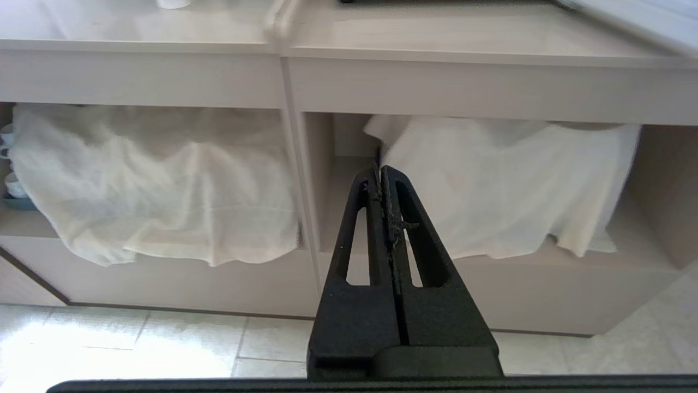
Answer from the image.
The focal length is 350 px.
estimated depth of the surface at [422, 165]: 725mm
d(the surface at [625, 57], the surface at [216, 352]): 1168mm
the surface at [495, 39] z-depth: 474mm
the surface at [625, 57] vs the surface at [90, 357] farther: the surface at [90, 357]
